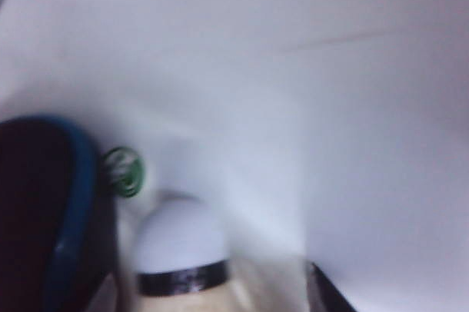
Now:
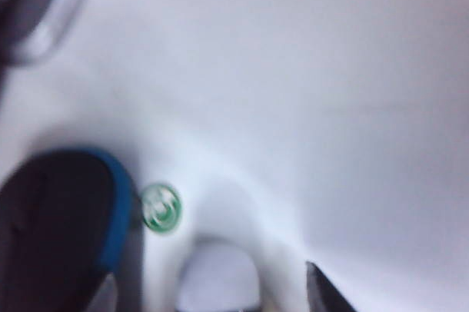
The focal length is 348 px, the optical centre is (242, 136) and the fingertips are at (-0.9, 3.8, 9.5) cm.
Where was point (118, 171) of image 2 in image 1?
[78, 139]
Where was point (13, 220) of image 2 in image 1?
out of view
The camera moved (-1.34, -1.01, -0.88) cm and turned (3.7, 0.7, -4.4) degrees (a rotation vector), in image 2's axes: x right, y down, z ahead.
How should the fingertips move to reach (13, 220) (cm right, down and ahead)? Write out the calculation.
Same point in image 1: out of view, so can't triangulate
Depth ≈ 11.2 cm
Right of the camera = (x - centre x) × depth / focal length = (13 - 242) × 11.2 / 348 = -7.4 cm
Down from the camera = (y - centre y) × depth / focal length = (220 - 136) × 11.2 / 348 = 2.7 cm
From the fingertips = (right, down, depth) - fingertips = (-7.4, 2.7, 11.2) - (-0.9, 3.8, 9.5) = (-6.5, -1.1, 1.7) cm
If I closed now, would that point be between the fingertips? no
